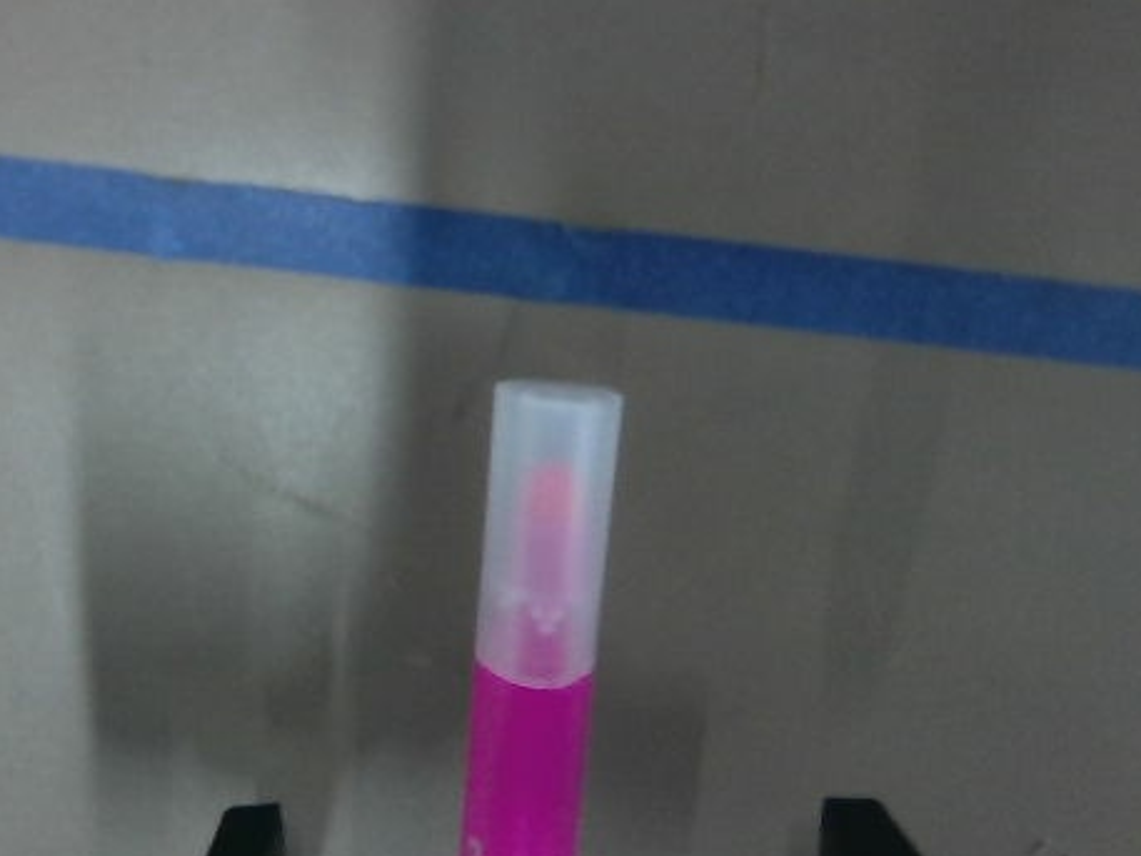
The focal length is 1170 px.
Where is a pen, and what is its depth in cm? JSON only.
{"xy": [555, 432], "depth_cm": 14.6}
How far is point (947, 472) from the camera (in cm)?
15.7
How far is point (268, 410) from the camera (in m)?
0.153
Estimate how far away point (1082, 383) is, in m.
0.154
